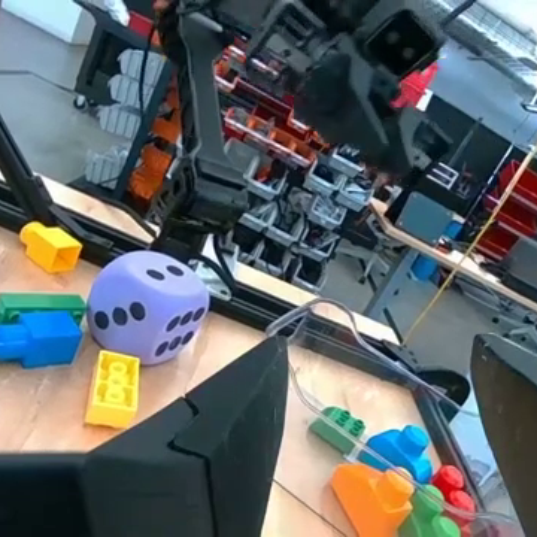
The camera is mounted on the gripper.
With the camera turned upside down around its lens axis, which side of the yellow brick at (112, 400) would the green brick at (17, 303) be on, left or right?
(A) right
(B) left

(A) right

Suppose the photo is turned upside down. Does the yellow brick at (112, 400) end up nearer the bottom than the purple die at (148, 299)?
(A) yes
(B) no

(B) no

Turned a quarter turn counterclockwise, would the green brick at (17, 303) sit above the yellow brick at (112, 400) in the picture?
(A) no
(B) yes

(A) no

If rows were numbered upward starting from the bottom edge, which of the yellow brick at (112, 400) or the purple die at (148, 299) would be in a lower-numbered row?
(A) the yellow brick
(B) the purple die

(A) the yellow brick

